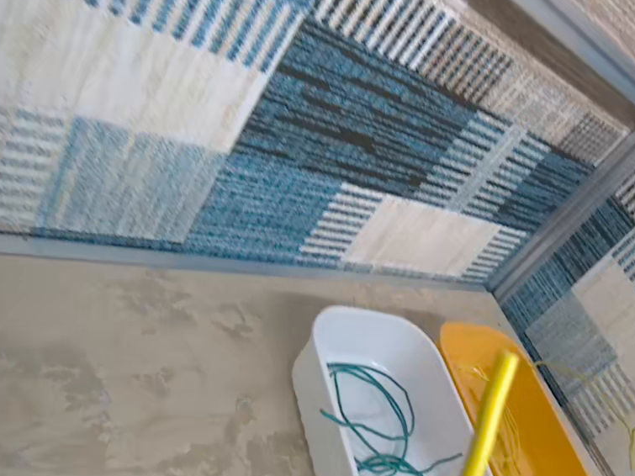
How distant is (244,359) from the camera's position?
544 mm

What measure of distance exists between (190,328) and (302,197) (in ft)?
0.60

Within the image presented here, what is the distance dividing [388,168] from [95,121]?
0.30 meters

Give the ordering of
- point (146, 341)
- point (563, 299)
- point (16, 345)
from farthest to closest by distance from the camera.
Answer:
point (563, 299) > point (146, 341) > point (16, 345)

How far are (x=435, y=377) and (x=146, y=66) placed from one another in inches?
14.89

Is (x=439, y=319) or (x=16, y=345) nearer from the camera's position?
(x=16, y=345)

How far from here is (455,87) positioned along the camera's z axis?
0.61 meters

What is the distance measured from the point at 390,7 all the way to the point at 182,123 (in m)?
0.20

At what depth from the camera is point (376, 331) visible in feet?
1.95

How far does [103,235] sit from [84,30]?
18.9 cm

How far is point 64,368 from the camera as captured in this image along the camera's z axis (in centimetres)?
45.6

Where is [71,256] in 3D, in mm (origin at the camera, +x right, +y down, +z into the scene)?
(-200, 16, 534)

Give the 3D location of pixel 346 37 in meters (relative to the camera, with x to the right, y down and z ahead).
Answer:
(0.031, -0.167, 0.520)

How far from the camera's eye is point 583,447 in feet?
2.46

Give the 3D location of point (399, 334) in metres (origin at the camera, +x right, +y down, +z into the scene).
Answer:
(0.092, 0.098, 0.604)

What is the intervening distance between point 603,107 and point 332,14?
16.89 inches

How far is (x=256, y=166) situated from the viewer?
0.59m

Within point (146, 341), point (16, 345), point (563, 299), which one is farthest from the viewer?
point (563, 299)

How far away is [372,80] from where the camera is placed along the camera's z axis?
56.4 centimetres

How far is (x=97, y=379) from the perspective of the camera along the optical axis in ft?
1.51

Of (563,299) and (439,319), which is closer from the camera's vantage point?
(439,319)

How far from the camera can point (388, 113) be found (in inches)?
23.73
